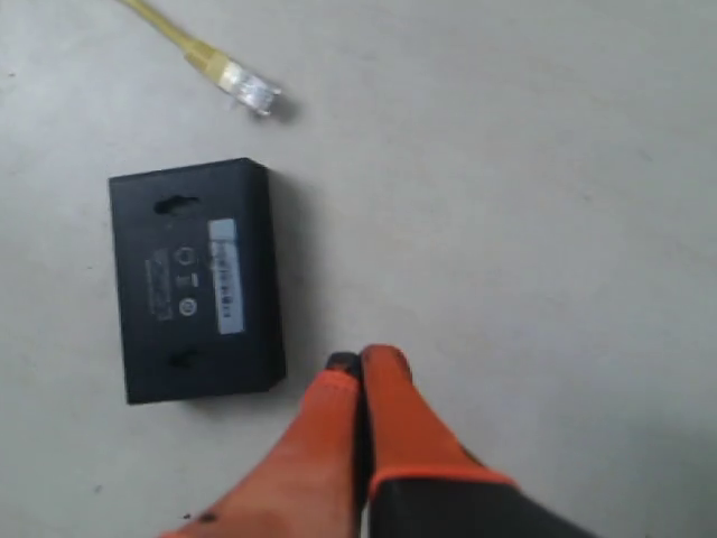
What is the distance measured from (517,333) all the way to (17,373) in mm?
197

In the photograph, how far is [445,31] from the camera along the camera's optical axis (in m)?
0.200

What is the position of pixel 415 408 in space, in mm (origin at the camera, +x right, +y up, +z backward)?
(9, -27, -90)

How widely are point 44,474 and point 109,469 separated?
1.12 inches

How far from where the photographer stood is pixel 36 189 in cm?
22.5

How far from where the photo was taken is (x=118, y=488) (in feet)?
0.715

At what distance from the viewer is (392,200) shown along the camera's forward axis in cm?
20.2

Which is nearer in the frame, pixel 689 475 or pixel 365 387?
pixel 365 387

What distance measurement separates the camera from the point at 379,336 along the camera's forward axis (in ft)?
0.662

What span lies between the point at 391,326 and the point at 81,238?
5.04 inches

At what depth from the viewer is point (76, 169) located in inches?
8.74

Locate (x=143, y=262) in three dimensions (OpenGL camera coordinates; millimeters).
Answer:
(-75, -6, -194)

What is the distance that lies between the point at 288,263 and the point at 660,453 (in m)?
0.145

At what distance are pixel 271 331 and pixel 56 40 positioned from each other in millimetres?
148

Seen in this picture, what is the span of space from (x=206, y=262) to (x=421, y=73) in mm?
102

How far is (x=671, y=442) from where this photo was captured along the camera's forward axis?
0.190m

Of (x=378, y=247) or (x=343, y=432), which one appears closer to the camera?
(x=343, y=432)

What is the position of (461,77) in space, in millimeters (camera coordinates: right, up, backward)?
(37, 60, -199)

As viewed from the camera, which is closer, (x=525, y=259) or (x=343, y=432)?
(x=343, y=432)

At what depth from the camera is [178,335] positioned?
19.2cm

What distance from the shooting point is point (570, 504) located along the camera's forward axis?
0.194 m
